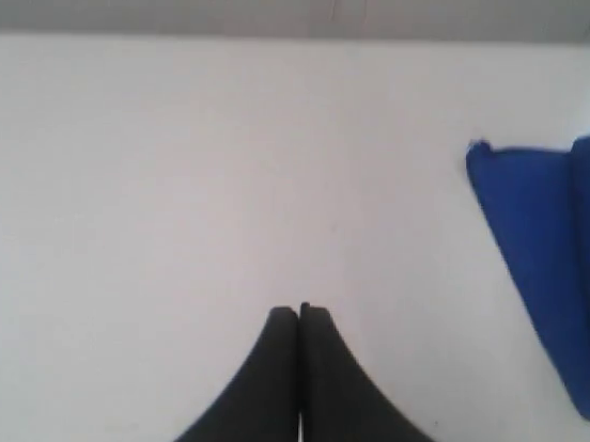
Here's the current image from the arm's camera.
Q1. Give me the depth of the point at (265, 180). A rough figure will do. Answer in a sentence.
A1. The estimated depth of the point at (265, 180) from the camera is 49 cm.

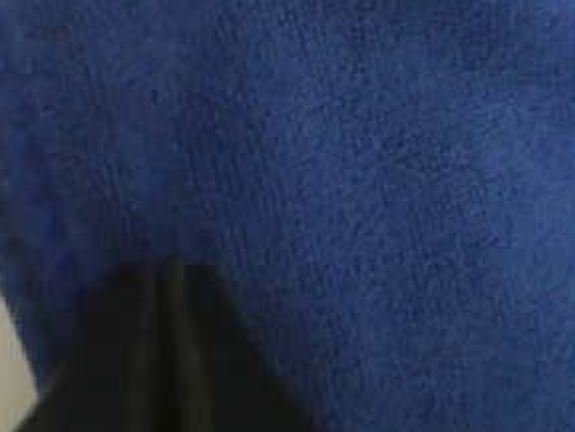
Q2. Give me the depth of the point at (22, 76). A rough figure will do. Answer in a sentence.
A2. The estimated depth of the point at (22, 76) from the camera is 12 cm.

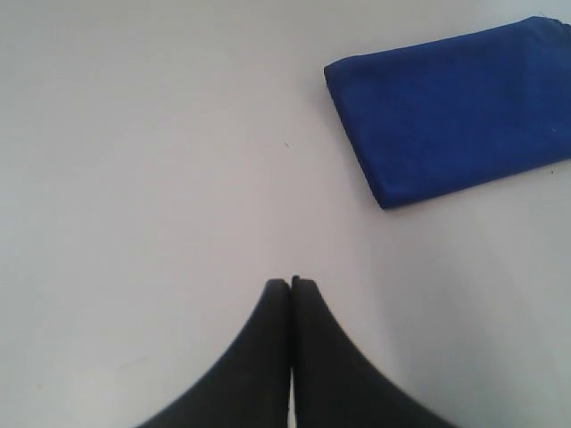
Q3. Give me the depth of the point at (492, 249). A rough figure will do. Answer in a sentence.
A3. The estimated depth of the point at (492, 249) from the camera is 40 cm.

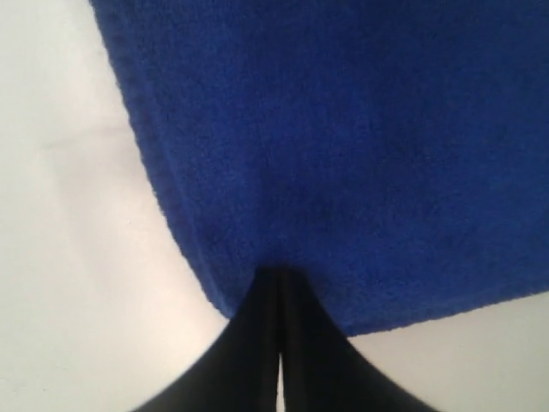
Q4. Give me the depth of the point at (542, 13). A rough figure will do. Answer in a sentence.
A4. The estimated depth of the point at (542, 13) from the camera is 11 cm.

